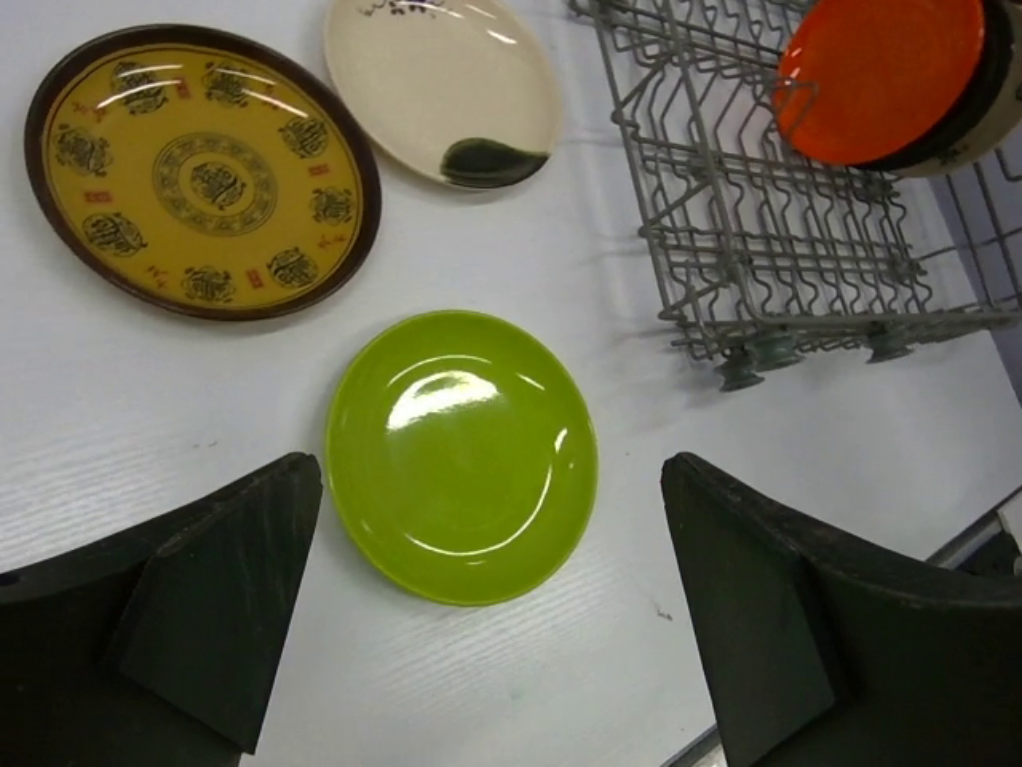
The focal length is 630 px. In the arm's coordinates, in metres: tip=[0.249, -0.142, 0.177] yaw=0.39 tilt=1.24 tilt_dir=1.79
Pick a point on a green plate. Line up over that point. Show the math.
Green plate: at (463, 438)
Spot straight below the gripper: (347, 522)
Error right in the picture ≈ 0.059 m
Error up in the picture ≈ 0.046 m
Picture right, in the arm's axes = (cos(yaw), sin(yaw)) = (cos(0.39), sin(0.39)) = (0.925, 0.380)
Picture up, in the arm's axes = (-sin(yaw), cos(yaw)) = (-0.380, 0.925)
Move = error right × picture right + error up × picture up = 0.059 × (0.925, 0.380) + 0.046 × (-0.380, 0.925) = (0.037, 0.065) m
Goal = tip + move = (0.249, -0.142) + (0.037, 0.065) = (0.286, -0.077) m
Length of the move = √(0.037² + 0.065²) = 0.075 m
Lined up before moving (within 0.02 m)? 0.075 ≥ 0.02, so no
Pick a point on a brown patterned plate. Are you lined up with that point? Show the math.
Brown patterned plate: at (200, 168)
Spot straight below the gripper: (347, 522)
Error right in the picture ≈ -0.081 m
Error up in the picture ≈ 0.160 m
Picture right, in the arm's axes = (cos(yaw), sin(yaw)) = (cos(0.39), sin(0.39)) = (0.925, 0.380)
Picture up, in the arm's axes = (-sin(yaw), cos(yaw)) = (-0.380, 0.925)
Move = error right × picture right + error up × picture up = -0.081 × (0.925, 0.380) + 0.160 × (-0.380, 0.925) = (-0.136, 0.117) m
Goal = tip + move = (0.249, -0.142) + (-0.136, 0.117) = (0.113, -0.025) m
Length of the move = √((-0.136)² + 0.117²) = 0.179 m
Lined up (within 0.02 m)? 0.179 ≥ 0.02, so no
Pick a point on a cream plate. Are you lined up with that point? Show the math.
Cream plate: at (444, 80)
Spot straight below the gripper: (347, 522)
Error right in the picture ≈ 0.037 m
Error up in the picture ≈ 0.264 m
Picture right, in the arm's axes = (cos(yaw), sin(yaw)) = (cos(0.39), sin(0.39)) = (0.925, 0.380)
Picture up, in the arm's axes = (-sin(yaw), cos(yaw)) = (-0.380, 0.925)
Move = error right × picture right + error up × picture up = 0.037 × (0.925, 0.380) + 0.264 × (-0.380, 0.925) = (-0.066, 0.258) m
Goal = tip + move = (0.249, -0.142) + (-0.066, 0.258) = (0.183, 0.116) m
Length of the move = √((-0.066)² + 0.258²) = 0.266 m
Lined up (within 0.02 m)? 0.266 ≥ 0.02, so no
